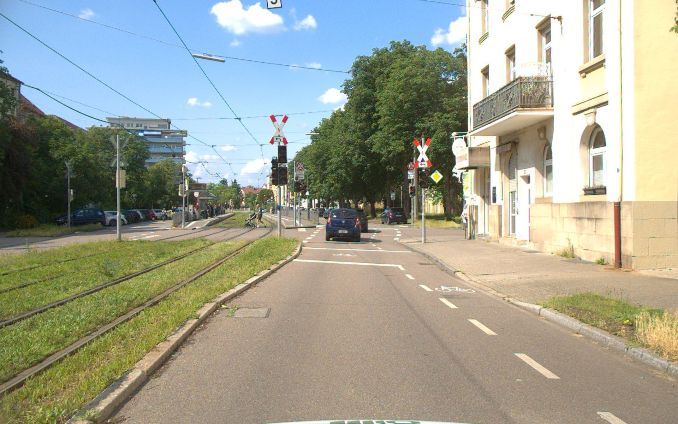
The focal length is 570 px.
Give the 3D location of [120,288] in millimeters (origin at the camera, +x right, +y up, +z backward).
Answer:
(-4010, -1363, -10221)

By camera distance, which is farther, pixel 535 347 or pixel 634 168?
pixel 634 168

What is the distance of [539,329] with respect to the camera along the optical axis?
7546mm

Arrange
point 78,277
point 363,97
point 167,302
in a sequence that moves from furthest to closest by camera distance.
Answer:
1. point 363,97
2. point 78,277
3. point 167,302

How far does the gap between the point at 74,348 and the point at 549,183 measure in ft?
54.2

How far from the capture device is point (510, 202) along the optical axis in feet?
74.9

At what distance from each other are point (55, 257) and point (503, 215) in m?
16.2

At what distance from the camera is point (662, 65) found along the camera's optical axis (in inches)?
528

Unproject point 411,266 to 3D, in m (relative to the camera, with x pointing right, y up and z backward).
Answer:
(1.87, -1.54, -16.02)

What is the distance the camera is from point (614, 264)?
1423 centimetres

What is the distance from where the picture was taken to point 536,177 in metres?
19.6

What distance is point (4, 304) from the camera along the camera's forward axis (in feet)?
29.0

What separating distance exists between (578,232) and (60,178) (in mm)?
38676

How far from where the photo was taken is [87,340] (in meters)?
6.66

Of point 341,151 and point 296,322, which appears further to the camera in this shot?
point 341,151

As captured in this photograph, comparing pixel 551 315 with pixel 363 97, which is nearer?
pixel 551 315

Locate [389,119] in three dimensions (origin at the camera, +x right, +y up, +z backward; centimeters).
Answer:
(356, 680, -4554)

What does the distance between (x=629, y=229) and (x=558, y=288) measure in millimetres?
3910

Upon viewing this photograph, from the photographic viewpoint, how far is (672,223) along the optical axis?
44.0ft

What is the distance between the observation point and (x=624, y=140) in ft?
45.6

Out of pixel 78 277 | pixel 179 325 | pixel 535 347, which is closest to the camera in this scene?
pixel 535 347

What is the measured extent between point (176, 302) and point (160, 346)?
114 inches

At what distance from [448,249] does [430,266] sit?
4.68 metres
